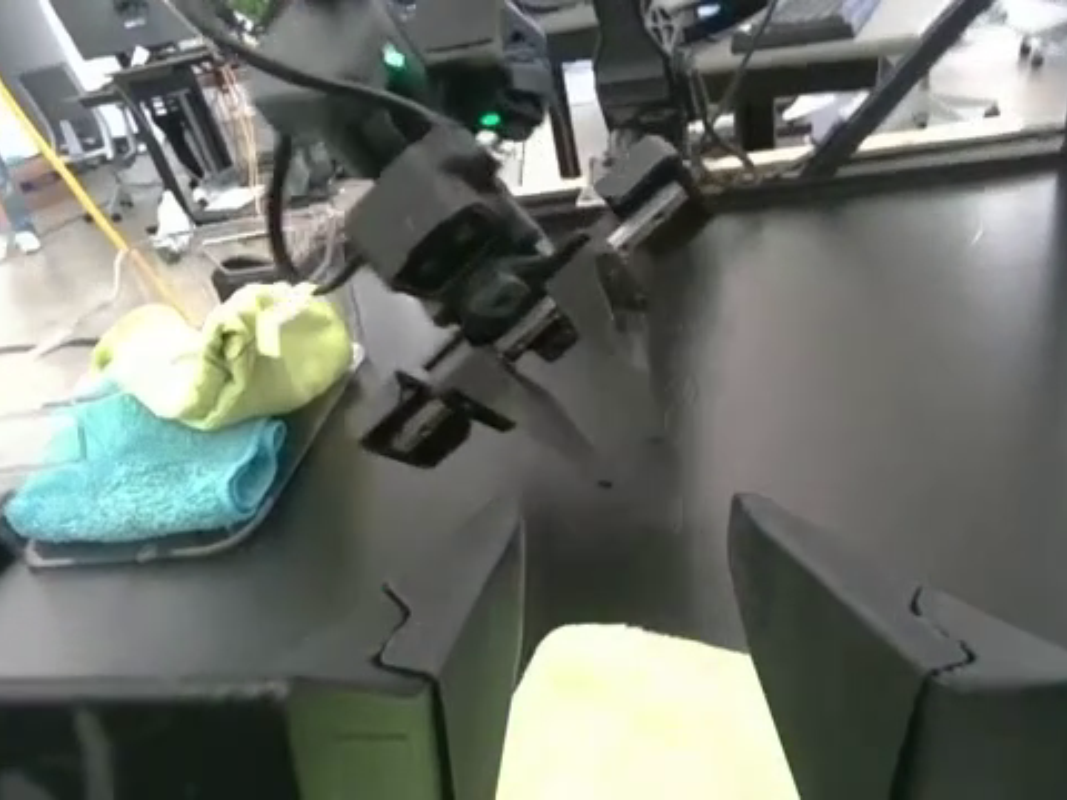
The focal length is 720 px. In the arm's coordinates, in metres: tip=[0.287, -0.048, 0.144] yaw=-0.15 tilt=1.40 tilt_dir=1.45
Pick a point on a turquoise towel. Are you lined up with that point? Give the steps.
Turquoise towel: pixel (165, 478)
Going straight down, the gripper lands: below the image
Gap right in the image ≈ -0.246 m
Gap up in the image ≈ 0.229 m
Image right, in the arm's axes = (cos(yaw), sin(yaw)) = (cos(-0.15), sin(-0.15)) = (0.989, -0.149)
Image up, in the arm's axes = (-sin(yaw), cos(yaw)) = (0.149, 0.989)
Move = gap right · image right + gap up · image up = -0.246 · (0.989, -0.149) + 0.229 · (0.149, 0.989) = (-0.209, 0.263) m
Goal = tip + move = (0.287, -0.048) + (-0.209, 0.263) = (0.078, 0.215) m
Distance to move = √((-0.209)² + 0.263²) = 0.336 m
Lined up (within 0.02 m)? 0.336 ≥ 0.02, so no
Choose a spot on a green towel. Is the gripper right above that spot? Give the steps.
Green towel: pixel (238, 370)
Going straight down, the gripper lands: below the image
Gap right in the image ≈ -0.208 m
Gap up in the image ≈ 0.272 m
Image right, in the arm's axes = (cos(yaw), sin(yaw)) = (cos(-0.15), sin(-0.15)) = (0.989, -0.149)
Image up, in the arm's axes = (-sin(yaw), cos(yaw)) = (0.149, 0.989)
Move = gap right · image right + gap up · image up = -0.208 · (0.989, -0.149) + 0.272 · (0.149, 0.989) = (-0.165, 0.300) m
Goal = tip + move = (0.287, -0.048) + (-0.165, 0.300) = (0.122, 0.252) m
Distance to move = √((-0.165)² + 0.300²) = 0.342 m
Lined up (within 0.02 m)? 0.342 ≥ 0.02, so no
